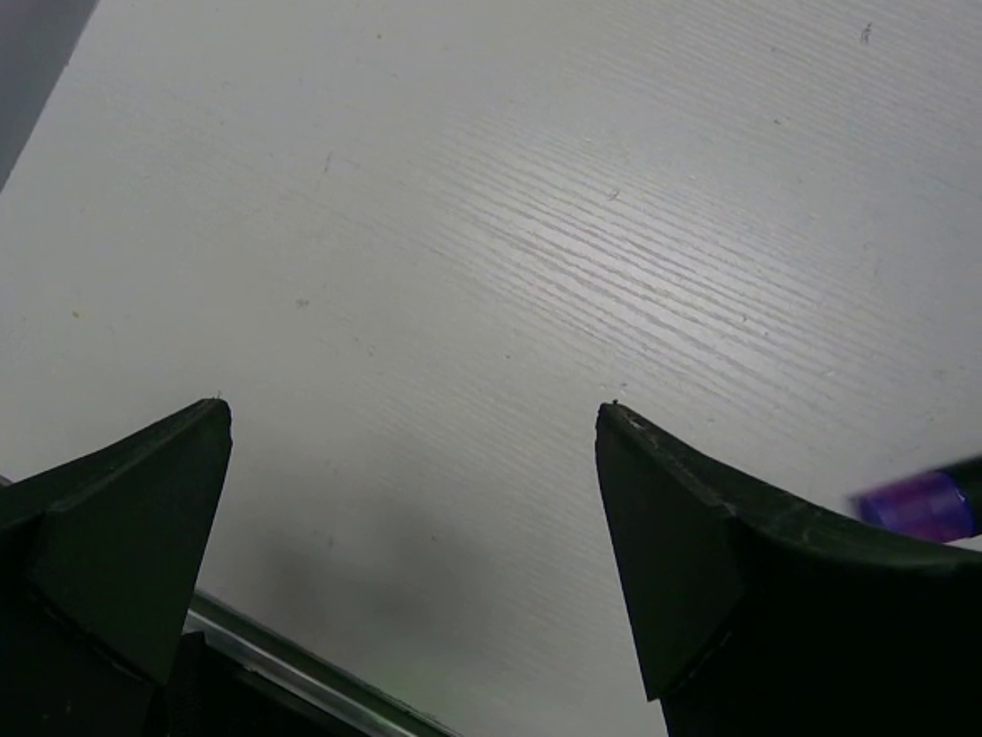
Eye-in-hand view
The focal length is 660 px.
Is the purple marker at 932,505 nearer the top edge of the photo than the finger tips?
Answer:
no
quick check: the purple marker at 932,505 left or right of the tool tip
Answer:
right
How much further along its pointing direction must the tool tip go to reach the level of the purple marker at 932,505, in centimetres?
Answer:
3.0 centimetres
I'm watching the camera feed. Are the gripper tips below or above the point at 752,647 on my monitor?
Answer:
above
